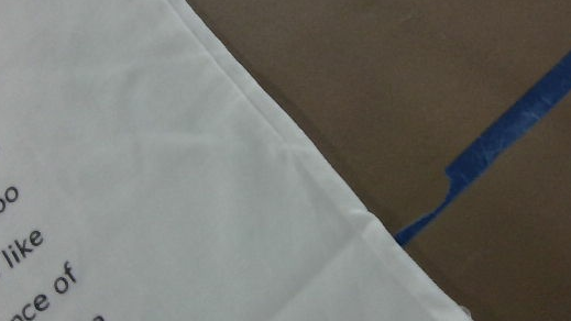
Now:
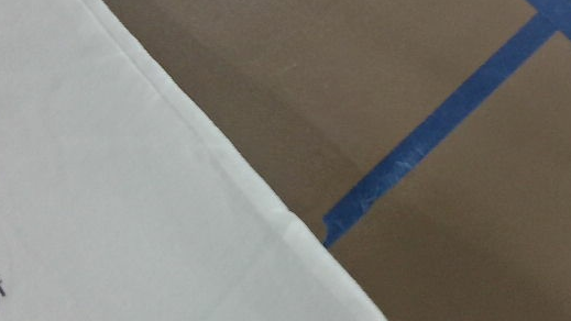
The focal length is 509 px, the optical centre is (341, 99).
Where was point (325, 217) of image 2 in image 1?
[447, 169]
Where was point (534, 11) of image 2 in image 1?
out of view
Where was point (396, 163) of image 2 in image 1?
[522, 113]
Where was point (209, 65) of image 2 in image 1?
[321, 19]
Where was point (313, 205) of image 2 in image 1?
[434, 156]
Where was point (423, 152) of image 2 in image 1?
[550, 102]
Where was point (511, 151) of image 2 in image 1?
out of view
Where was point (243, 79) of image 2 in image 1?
[356, 32]
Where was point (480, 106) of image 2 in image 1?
out of view
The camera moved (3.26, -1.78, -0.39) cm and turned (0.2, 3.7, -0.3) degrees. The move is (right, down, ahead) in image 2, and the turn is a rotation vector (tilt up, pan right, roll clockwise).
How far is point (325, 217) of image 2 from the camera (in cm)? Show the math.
Same point in image 1: (447, 169)
Lens distortion: small
Without the rotation = (447, 169) rotated by (-0.2, -3.7, 0.3) degrees = (413, 170)
Shift in x = 413 − 325 = 88 px
Pixels from centre = 413 − 341 = 72 px
Depth = (focal length × move right − pixels from centre × move ahead) ÷ shift = (509 × 3.26 − 72 × (-0.39)) ÷ 88 = (1659.34 − (-28.08)) ÷ 88 = 1687.42 ÷ 88 = 19.2 cm
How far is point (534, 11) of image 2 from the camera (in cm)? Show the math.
Same point in image 1: out of view, so can't triangulate
Estimated depth ≈ 19.6 cm
